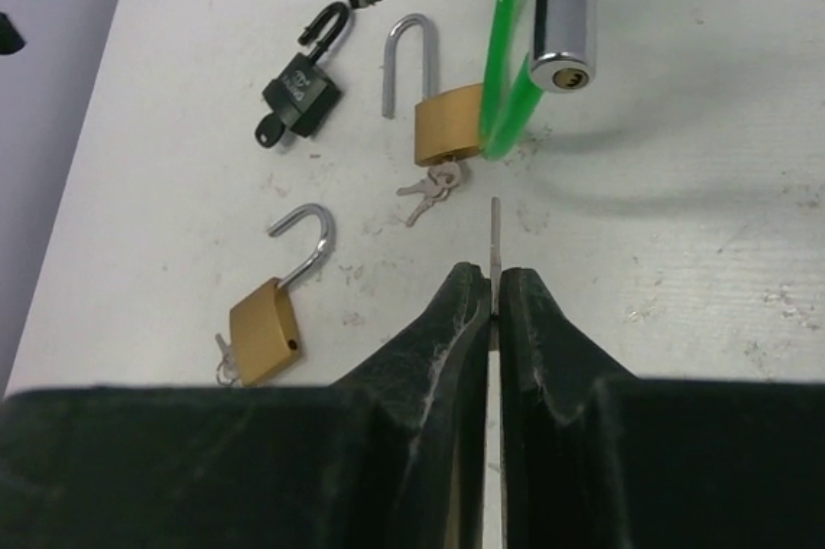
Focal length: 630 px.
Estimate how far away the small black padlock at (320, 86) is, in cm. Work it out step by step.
Real size ≈ 5.1 cm
Edges: (289, 65), (339, 99)
Size in the image = sqrt((339 - 289)^2 + (99 - 65)^2) = 60 px
Depth = focal length * real size / size in the image = 630 * 5.1 / 60 = 53.5 cm
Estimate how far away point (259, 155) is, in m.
0.54
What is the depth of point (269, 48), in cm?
56.7
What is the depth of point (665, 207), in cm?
34.7
